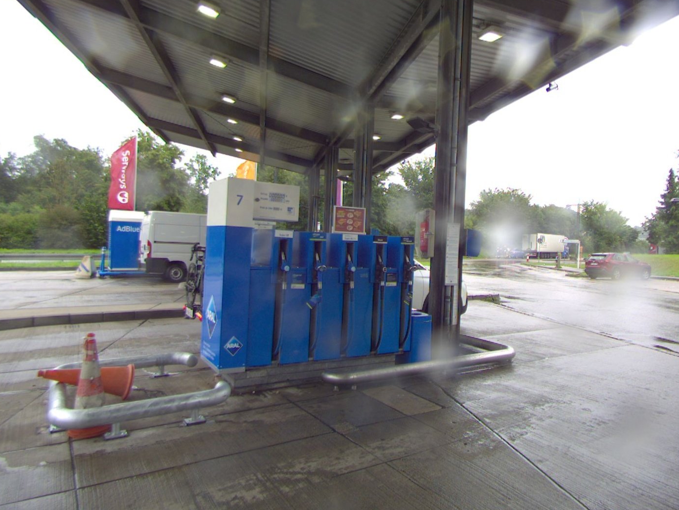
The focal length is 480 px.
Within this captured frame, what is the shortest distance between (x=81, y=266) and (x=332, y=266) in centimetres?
1623

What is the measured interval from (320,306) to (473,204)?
245 ft

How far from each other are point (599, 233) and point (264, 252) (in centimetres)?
8255

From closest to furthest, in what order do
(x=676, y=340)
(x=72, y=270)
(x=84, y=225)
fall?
1. (x=676, y=340)
2. (x=72, y=270)
3. (x=84, y=225)

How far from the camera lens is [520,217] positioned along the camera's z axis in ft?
245

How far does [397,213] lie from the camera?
58895 mm

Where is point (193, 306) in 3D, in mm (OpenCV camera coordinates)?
(-1349, 462, 4565)

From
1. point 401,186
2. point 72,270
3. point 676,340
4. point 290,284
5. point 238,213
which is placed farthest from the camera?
point 401,186

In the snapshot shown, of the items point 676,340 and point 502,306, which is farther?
point 502,306

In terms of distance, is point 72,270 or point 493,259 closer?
point 72,270

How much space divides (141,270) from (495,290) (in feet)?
44.1

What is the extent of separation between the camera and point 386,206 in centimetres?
6352

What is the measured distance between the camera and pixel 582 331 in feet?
26.5

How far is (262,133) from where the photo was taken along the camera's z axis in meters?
19.8

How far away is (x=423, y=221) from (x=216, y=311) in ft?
9.61

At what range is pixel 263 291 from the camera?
16.0 ft

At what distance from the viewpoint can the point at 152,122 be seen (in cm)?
2004

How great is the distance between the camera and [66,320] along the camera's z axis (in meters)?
8.49

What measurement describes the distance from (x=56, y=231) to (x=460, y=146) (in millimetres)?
39914

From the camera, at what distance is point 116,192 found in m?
26.0

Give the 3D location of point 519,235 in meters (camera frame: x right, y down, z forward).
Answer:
(29.76, -3.14, 78.00)

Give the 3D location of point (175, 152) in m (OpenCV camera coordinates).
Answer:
(-15.19, -9.20, 45.42)
